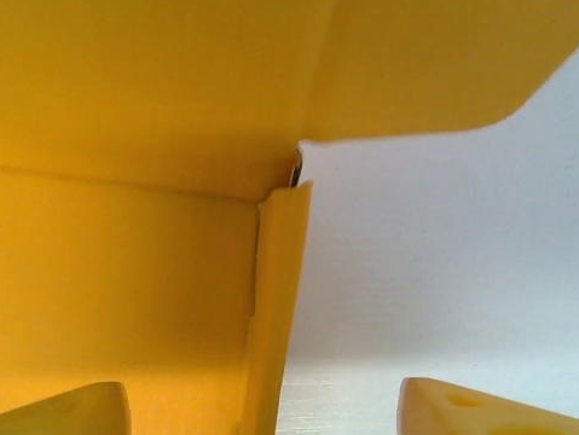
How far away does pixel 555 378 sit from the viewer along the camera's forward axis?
147 millimetres

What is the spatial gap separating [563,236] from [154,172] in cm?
12.6

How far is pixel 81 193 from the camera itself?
0.426 feet

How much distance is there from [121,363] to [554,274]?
13.2 cm

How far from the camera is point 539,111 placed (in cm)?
15.3

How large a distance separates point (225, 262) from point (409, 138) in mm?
66

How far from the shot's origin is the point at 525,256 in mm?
149

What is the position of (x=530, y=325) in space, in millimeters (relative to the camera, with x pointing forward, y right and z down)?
(147, 73, 33)

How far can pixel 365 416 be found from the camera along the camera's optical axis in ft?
0.454

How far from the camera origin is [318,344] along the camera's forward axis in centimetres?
13.8

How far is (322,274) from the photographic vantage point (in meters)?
0.139

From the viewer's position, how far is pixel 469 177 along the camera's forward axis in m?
0.148

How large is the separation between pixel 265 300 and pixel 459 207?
6.6 centimetres

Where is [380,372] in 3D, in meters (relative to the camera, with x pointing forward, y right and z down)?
(0.140, 0.026, 0.046)

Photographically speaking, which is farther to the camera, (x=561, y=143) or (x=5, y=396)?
(x=561, y=143)

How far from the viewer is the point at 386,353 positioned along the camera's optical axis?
0.140m

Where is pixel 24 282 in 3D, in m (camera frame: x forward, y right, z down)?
(0.125, -0.073, 0.018)

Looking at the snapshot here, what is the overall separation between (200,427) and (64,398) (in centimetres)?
5.8

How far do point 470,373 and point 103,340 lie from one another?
0.353 feet
